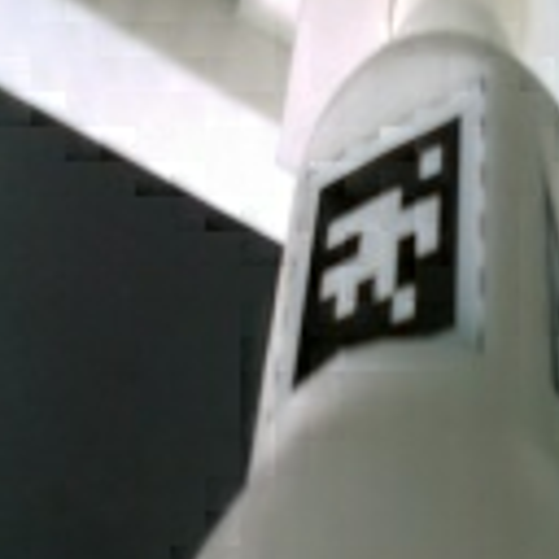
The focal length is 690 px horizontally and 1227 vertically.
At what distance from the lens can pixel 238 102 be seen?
17.7 centimetres

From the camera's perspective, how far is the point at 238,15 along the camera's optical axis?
0.19 m

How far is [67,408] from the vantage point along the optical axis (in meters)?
0.27

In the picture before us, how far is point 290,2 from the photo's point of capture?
0.18 m

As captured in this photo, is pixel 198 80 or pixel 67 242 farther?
pixel 67 242

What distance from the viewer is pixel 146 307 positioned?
0.802 ft

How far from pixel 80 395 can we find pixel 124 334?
0.03 metres

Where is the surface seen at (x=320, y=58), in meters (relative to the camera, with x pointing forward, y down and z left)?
(0.133, -0.024, -0.008)

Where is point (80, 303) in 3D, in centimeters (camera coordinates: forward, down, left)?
(24.7, 0.5, 6.8)

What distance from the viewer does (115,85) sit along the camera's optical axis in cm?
18.0

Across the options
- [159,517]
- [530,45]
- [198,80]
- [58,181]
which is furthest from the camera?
[159,517]

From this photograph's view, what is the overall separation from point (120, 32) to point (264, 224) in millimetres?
44

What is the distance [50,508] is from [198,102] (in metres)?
0.15

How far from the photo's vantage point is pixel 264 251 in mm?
229

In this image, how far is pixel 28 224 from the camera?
23.8cm

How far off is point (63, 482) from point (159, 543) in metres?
0.04

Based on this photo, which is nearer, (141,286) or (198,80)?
(198,80)

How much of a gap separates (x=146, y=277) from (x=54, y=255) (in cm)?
3.0

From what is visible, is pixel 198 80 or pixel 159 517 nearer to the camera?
pixel 198 80

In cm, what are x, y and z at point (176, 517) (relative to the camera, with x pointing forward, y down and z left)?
(28.2, 5.4, 4.1)

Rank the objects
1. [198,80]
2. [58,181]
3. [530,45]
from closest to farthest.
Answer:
[530,45], [198,80], [58,181]

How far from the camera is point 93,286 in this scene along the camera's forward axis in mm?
244
